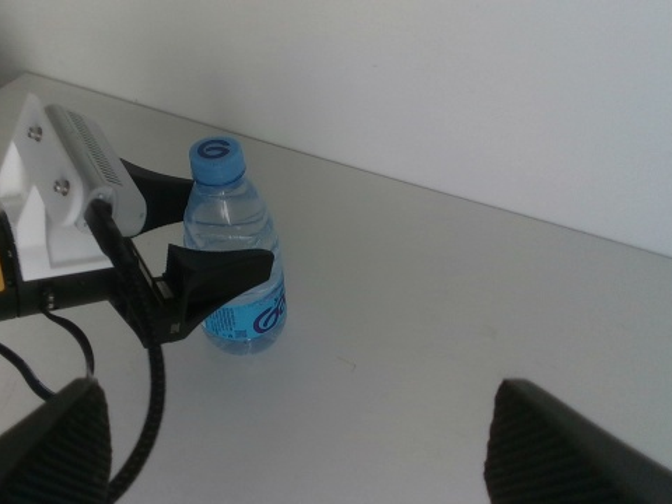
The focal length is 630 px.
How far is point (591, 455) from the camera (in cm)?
8.6
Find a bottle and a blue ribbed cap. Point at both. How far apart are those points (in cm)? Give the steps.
Bottle: pixel (228, 223), depth ≈ 38.3 cm
Blue ribbed cap: pixel (216, 153), depth ≈ 36.5 cm
Difference across the image ≈ 4.0 cm
Depth difference = 38.3 − 36.5 = 1.8 cm
Straight-line distance = √(difference across the image² + depth difference²) = √(4.0² + 1.8²) = 4.4 cm
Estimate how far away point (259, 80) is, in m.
0.61
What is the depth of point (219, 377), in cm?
45.5
